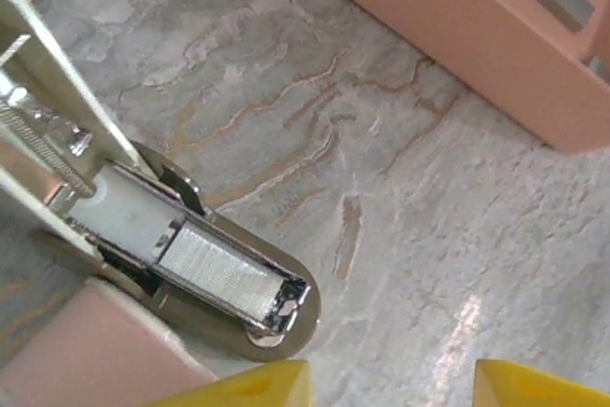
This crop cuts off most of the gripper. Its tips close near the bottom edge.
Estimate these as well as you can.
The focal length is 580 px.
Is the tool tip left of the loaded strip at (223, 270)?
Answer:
no
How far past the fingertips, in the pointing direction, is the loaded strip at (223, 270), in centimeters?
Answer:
Approx. 3.9 centimeters.
